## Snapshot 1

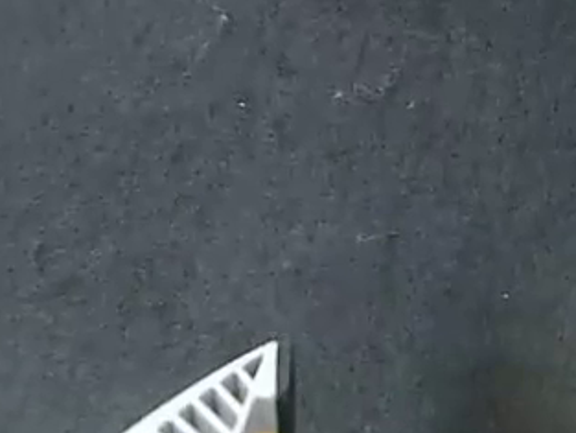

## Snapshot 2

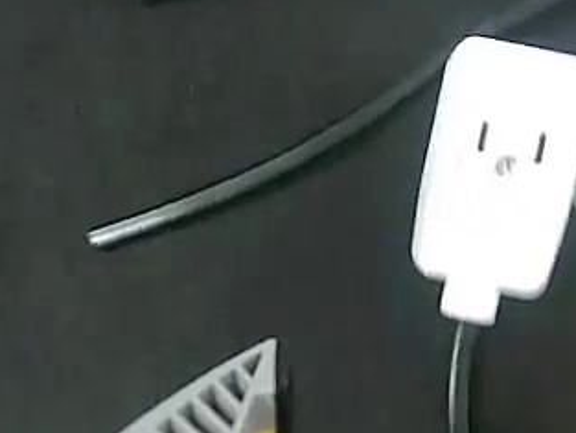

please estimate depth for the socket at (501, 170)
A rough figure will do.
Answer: 17 cm
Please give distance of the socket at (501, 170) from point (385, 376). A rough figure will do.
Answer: 5 cm
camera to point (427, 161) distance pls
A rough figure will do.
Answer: 18 cm
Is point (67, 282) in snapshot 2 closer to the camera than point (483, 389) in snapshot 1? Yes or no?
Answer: no
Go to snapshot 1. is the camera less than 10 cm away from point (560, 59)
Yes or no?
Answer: no
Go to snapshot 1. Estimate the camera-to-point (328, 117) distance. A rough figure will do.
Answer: 19 cm
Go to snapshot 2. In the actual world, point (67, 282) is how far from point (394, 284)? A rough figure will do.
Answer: 7 cm
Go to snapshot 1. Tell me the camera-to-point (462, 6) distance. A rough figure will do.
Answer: 20 cm
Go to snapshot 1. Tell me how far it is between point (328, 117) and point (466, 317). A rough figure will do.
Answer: 6 cm
